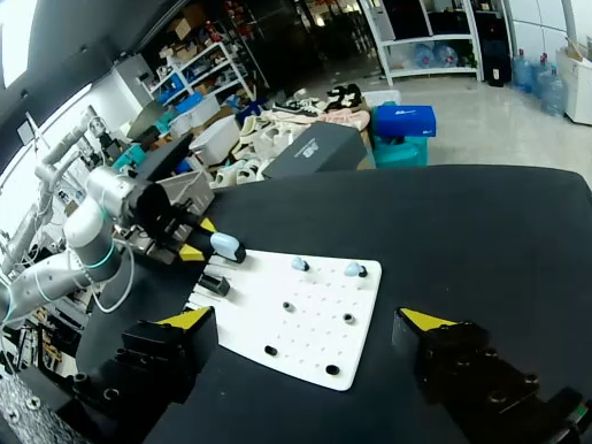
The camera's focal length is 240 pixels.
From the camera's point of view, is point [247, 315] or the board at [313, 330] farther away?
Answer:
Point [247, 315]
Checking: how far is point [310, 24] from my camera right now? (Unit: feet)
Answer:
9.9 ft
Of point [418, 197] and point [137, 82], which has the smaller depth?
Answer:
Point [418, 197]
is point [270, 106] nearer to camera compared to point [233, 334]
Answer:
No
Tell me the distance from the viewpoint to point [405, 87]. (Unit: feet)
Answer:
7.6 ft
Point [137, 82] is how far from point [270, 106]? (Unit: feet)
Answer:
10.1 ft
